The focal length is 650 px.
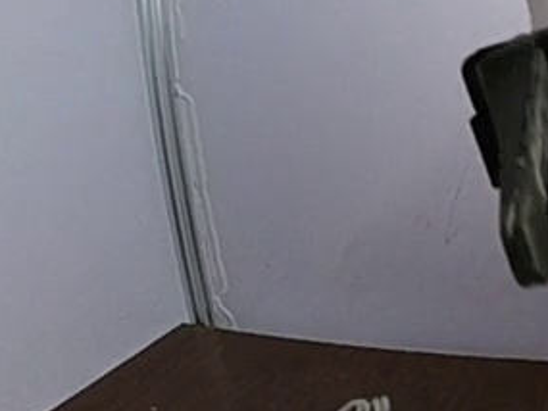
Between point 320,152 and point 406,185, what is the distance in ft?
0.419

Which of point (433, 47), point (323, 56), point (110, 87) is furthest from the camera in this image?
point (110, 87)

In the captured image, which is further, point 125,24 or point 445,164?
point 125,24

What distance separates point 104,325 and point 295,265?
286 mm

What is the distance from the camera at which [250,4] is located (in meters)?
0.855

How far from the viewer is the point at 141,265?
3.112 feet

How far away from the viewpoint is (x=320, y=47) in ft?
2.673

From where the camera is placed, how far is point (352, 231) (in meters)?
0.866

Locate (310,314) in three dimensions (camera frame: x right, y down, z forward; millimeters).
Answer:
(52, 159, 944)

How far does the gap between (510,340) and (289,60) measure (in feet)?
1.523

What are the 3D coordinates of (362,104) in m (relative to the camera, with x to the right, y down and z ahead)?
(0.111, -0.128, 0.804)

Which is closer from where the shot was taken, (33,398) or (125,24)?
(33,398)

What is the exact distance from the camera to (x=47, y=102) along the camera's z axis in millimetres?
801

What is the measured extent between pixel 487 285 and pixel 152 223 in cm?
49.6

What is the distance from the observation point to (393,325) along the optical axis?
2.856 ft

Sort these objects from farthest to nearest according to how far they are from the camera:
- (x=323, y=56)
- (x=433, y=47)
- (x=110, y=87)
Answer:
(x=110, y=87), (x=323, y=56), (x=433, y=47)

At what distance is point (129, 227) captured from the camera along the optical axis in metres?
0.932

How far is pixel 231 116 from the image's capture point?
92.3cm

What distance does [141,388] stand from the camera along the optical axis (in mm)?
814

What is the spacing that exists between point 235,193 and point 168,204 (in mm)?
120

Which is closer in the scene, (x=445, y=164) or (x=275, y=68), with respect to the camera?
(x=445, y=164)

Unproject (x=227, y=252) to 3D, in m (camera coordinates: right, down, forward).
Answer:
(-0.072, 0.072, 0.999)

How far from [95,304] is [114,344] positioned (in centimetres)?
6.8
